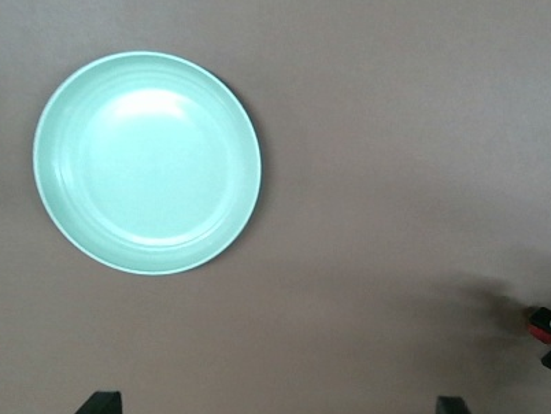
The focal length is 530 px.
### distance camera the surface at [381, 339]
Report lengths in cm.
54.4

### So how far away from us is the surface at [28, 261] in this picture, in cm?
52.3

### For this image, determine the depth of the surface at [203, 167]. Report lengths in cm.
50.4

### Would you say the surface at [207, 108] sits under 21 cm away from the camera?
no

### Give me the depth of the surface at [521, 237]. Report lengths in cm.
52.7

